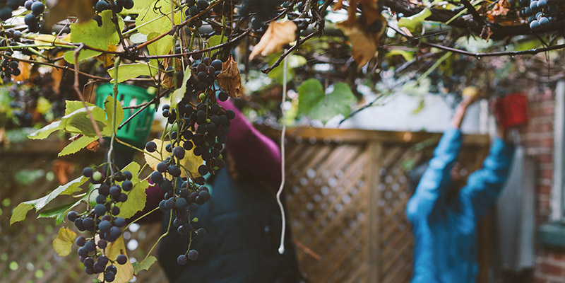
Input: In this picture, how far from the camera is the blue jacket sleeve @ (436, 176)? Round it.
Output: The camera depth at the blue jacket sleeve @ (436, 176) is 3.0 meters.
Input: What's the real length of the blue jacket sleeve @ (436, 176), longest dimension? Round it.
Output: At its longest, the blue jacket sleeve @ (436, 176) measures roughly 0.5 meters.
